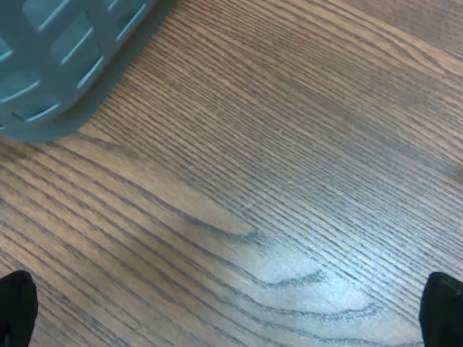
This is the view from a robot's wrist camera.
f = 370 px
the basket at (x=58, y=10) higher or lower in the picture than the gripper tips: higher
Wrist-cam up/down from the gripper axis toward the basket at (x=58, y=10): up
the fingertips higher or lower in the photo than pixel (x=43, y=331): higher
